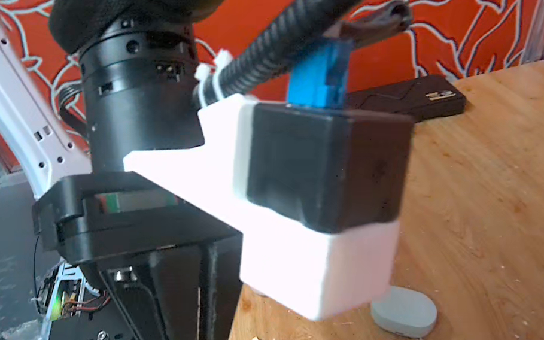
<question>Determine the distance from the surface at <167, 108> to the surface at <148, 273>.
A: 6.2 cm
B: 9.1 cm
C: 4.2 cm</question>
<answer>A: 6.2 cm</answer>
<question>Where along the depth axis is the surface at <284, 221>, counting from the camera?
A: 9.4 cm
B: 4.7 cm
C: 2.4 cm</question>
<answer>A: 9.4 cm</answer>
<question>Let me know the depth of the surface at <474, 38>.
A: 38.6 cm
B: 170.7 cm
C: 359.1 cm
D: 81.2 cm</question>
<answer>D: 81.2 cm</answer>
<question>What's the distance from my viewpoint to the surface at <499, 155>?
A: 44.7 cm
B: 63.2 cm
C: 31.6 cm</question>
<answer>B: 63.2 cm</answer>
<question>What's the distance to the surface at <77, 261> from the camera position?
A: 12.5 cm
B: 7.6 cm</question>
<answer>A: 12.5 cm</answer>
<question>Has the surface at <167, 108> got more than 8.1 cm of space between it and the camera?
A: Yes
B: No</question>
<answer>A: Yes</answer>
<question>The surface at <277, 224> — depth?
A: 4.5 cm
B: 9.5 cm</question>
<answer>B: 9.5 cm</answer>
